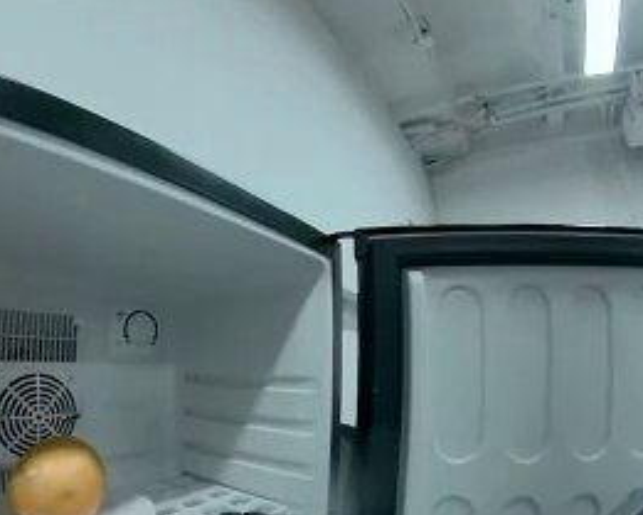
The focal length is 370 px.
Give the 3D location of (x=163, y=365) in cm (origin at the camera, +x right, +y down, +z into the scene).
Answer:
(-18.7, 12.8, 40.2)

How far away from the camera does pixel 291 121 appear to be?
1689 millimetres

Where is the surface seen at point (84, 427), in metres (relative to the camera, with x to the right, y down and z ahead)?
(-0.236, 0.169, 0.298)

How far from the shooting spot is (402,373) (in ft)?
0.997

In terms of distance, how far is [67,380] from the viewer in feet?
0.970

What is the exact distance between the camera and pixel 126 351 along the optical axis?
1.196 ft

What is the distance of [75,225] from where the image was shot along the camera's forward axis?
20.6 centimetres

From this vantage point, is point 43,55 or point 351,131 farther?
point 351,131

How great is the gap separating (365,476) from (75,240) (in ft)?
0.991

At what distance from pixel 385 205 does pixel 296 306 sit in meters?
2.271

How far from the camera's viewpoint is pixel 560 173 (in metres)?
3.214

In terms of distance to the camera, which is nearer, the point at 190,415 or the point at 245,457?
the point at 245,457

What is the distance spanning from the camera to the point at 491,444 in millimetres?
291

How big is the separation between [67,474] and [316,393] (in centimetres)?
21.9

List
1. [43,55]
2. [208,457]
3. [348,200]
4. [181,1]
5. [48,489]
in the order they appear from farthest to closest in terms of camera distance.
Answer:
[348,200], [181,1], [43,55], [208,457], [48,489]

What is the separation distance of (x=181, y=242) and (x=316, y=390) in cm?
17.9

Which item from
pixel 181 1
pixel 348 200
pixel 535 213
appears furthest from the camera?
pixel 535 213

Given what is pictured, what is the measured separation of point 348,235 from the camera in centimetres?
35.1

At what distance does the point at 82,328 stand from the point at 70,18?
0.995 metres

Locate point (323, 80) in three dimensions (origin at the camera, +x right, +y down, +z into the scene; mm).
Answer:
(38, -993, 2067)

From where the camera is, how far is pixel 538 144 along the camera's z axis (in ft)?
11.043

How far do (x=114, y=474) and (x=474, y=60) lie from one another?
127.26 inches

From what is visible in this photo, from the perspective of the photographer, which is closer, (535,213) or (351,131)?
(351,131)
